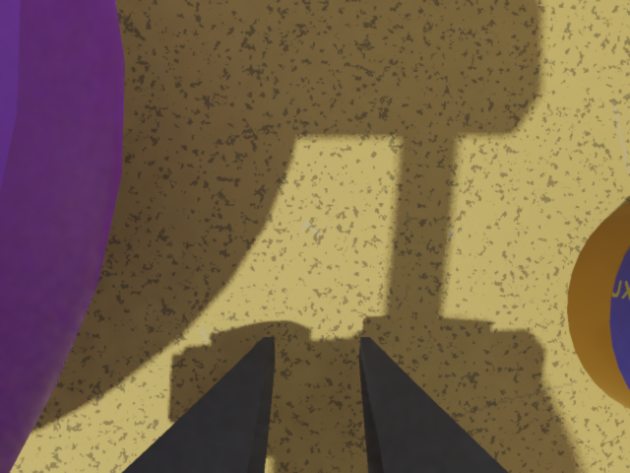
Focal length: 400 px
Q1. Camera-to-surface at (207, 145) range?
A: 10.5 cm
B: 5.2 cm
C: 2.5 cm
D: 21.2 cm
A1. A: 10.5 cm

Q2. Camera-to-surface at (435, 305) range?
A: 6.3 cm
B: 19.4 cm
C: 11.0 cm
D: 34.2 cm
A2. C: 11.0 cm

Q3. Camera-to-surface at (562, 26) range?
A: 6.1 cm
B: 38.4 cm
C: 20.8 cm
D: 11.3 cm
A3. D: 11.3 cm

